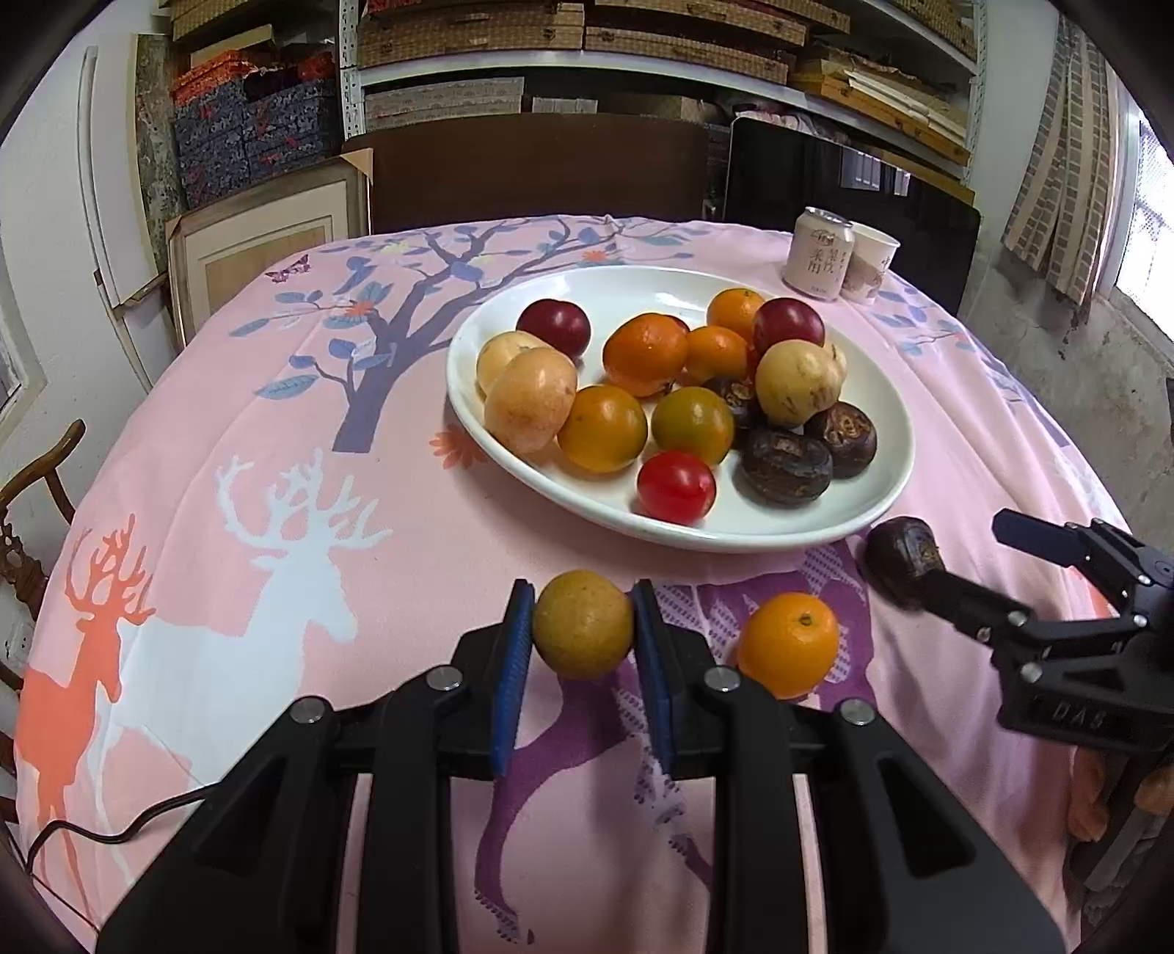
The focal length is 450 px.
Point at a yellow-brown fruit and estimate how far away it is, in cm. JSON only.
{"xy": [582, 624], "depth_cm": 10.5}
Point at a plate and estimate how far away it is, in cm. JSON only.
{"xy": [884, 506], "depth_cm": 15.1}
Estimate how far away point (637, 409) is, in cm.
18.4
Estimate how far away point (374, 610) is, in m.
0.156
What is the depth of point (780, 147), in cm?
78.1
